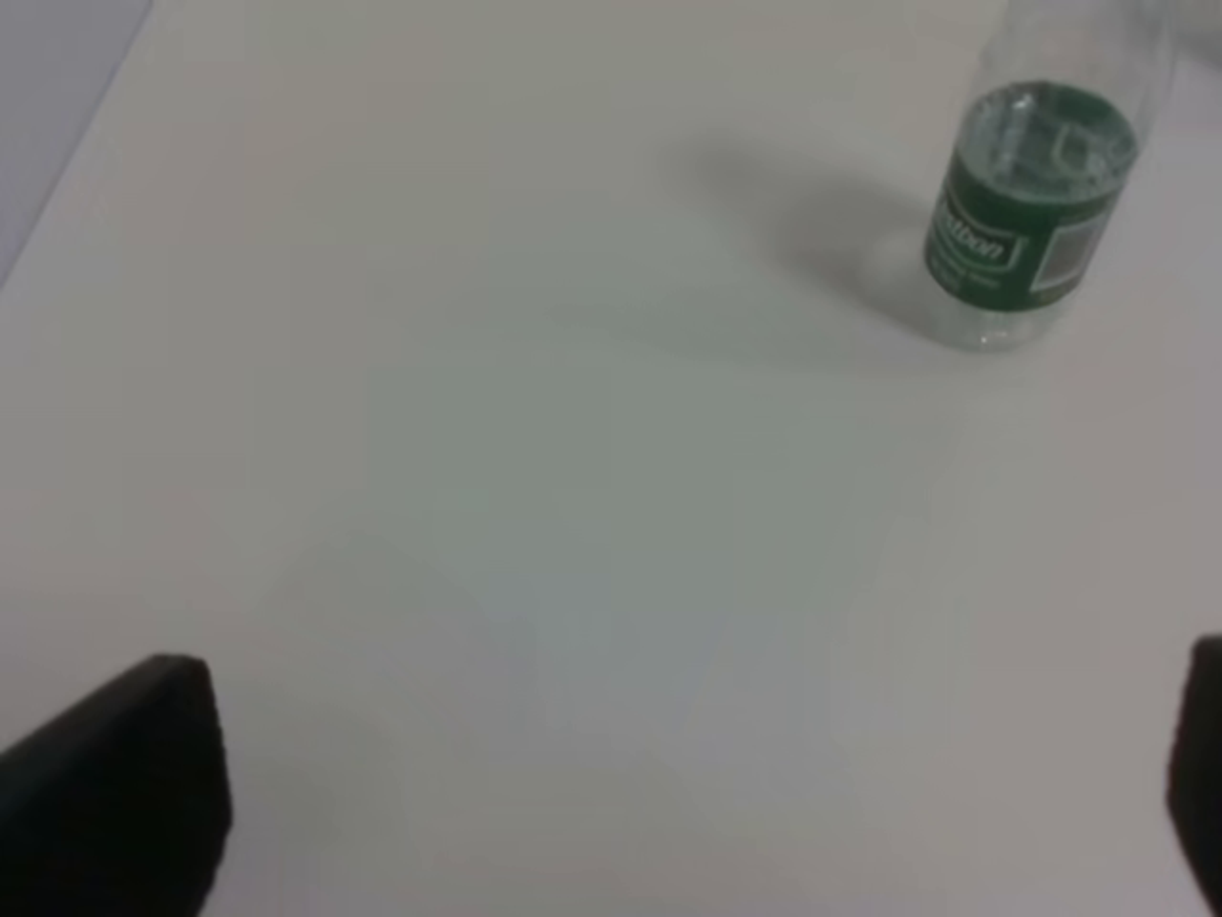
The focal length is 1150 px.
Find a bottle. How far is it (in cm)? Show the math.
Position in the image: (1072, 86)
Opposite edges: (956, 140), (1120, 191)
Size in pixels = sqrt((1120 - 956)**2 + (191 - 140)**2) = 172 px
Actual size ~ 5.6 cm
Distance from the camera = focal length * actual size / size in pixels = 1150 * 5.6 / 172 = 37.4 cm
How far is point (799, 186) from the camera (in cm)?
51.9
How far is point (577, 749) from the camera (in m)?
0.366
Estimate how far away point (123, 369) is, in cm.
46.0
